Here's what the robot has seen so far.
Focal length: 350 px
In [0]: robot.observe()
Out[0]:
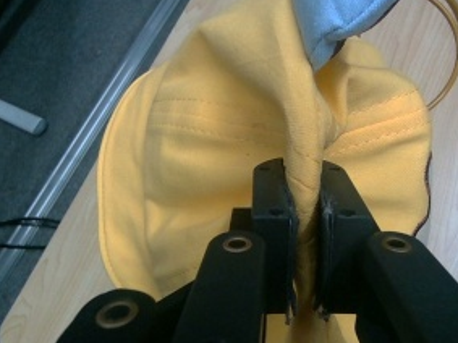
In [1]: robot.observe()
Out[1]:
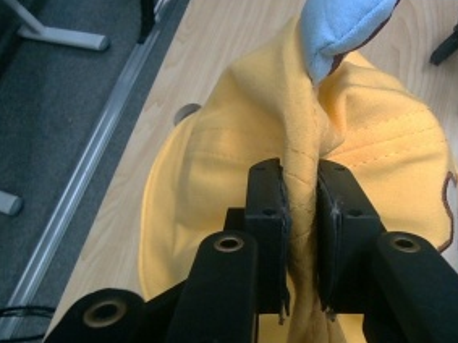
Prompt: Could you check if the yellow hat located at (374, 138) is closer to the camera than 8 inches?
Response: Yes.

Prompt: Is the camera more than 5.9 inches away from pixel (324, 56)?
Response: No.

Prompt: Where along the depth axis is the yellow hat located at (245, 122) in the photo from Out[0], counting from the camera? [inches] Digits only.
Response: 5.9

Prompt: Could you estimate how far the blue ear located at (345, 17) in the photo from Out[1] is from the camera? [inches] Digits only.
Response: 3.4

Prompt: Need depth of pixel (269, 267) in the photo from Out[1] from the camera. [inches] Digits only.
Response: 3.2

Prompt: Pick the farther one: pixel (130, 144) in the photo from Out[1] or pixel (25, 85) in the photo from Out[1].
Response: pixel (25, 85) in the photo from Out[1]

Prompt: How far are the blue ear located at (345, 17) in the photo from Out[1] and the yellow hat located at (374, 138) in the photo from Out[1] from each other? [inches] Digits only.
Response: 2.9

